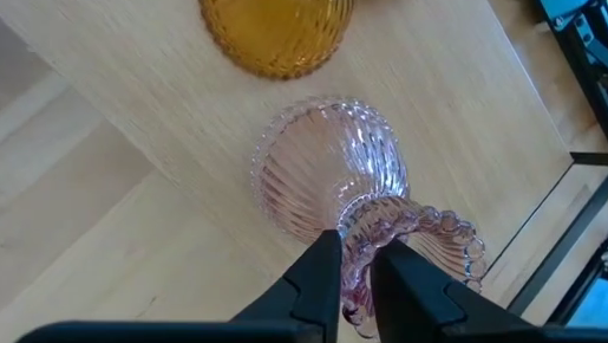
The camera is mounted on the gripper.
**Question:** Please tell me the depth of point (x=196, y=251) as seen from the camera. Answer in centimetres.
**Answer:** 32.1 centimetres

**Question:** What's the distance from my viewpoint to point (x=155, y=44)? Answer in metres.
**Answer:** 0.162 metres

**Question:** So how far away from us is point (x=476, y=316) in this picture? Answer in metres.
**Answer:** 0.059 metres

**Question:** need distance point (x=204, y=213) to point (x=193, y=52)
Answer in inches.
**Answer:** 2.8 inches

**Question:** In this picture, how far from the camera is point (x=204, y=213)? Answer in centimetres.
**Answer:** 17.5 centimetres

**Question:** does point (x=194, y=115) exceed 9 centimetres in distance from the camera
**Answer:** yes

